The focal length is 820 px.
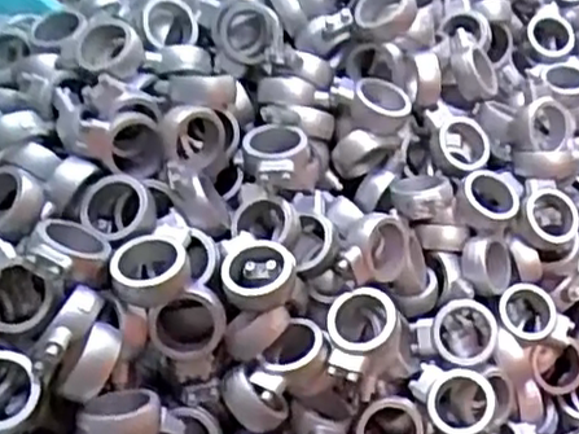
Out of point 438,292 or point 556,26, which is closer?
point 438,292

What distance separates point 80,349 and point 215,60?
0.471 feet

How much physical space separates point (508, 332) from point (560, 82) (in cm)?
13.4

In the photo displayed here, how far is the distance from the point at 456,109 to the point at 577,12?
95 millimetres

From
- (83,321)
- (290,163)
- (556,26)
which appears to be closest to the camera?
(83,321)

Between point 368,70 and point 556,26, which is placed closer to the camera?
point 368,70

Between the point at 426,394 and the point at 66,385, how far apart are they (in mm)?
130

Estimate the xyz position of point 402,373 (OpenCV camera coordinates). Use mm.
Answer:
(43, 60, 311)

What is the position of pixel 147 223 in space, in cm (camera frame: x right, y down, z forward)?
(-5.1, 0.2, 30.1)

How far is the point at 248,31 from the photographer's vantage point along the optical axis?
368mm

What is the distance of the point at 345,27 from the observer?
13.49 inches

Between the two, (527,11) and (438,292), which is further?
(527,11)

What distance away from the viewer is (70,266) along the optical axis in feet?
0.899

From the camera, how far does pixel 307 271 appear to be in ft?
1.028

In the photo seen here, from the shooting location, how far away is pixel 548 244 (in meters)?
0.339

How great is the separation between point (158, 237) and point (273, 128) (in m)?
0.067

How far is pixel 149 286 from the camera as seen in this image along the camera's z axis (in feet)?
0.913

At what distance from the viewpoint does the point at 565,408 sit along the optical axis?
346mm

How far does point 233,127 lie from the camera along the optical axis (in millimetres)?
344

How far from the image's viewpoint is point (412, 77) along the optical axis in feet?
1.156

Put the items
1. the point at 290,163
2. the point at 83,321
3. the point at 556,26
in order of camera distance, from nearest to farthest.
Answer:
the point at 83,321
the point at 290,163
the point at 556,26

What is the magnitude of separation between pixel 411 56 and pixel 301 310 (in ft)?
0.393

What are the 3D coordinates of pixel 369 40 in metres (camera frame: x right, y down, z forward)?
(0.033, -0.073, 0.341)
